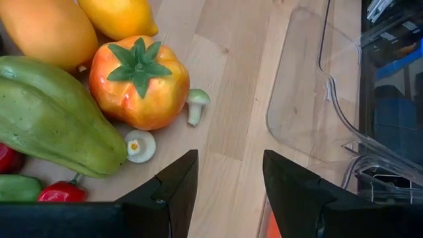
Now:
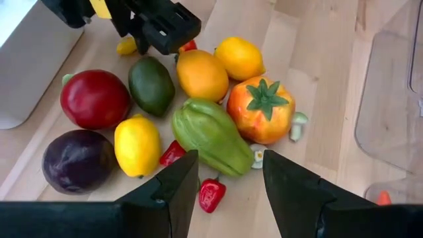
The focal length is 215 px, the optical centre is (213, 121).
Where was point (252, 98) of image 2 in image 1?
[118, 64]
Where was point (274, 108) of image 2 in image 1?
[151, 80]
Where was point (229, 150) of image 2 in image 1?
[75, 141]
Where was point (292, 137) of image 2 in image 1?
[189, 121]
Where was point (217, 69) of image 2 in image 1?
[68, 15]
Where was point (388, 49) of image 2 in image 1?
[304, 27]
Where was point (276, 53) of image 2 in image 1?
[180, 13]
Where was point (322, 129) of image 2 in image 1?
[229, 111]
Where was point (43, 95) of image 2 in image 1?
out of view
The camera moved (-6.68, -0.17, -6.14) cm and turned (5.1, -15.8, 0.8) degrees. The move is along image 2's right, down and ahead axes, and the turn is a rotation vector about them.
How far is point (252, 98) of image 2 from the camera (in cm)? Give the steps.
Same point in image 1: (118, 64)
Lens distortion: small
Corrected for the turn = (118, 64) rotated by (-5.1, 15.8, -0.8) degrees = (183, 88)
Parallax in x = 183 - 252 = -69 px
Pixels from centre = 183 - 213 = -30 px
Depth = (focal length · move right - pixels from centre · move ahead) / parallax = (215 · (-6.68) - (-30) · (-6.14)) / (-69) = (-1436.2 - 184.2) / (-69) = -1620.4 / (-69) = 23.5 cm
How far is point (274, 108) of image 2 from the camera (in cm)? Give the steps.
Same point in image 1: (151, 80)
Lens distortion: small
Corrected for the turn = (151, 80) rotated by (-5.1, 15.8, -0.8) degrees = (212, 101)
Parallax in x = 212 - 274 = -62 px
Pixels from centre = 212 - 213 = -1 px
Depth = (focal length · move right - pixels from centre · move ahead) / parallax = (215 · (-6.68) - (-1) · (-6.14)) / (-62) = (-1436.2 - 6.14) / (-62) = -1442.34 / (-62) = 23.3 cm
